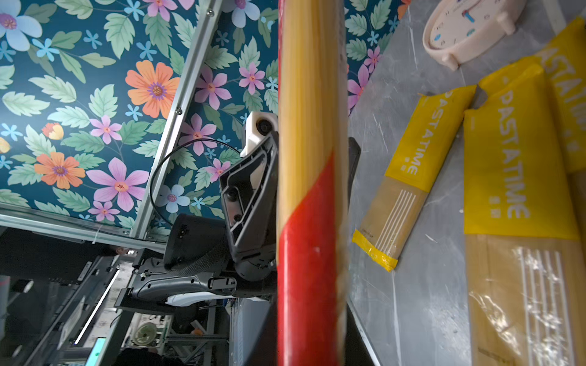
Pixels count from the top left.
| grip width for the yellow packet at x=381, y=235 | 7.5cm |
| depth at the yellow packet at x=381, y=235 | 32.6cm |
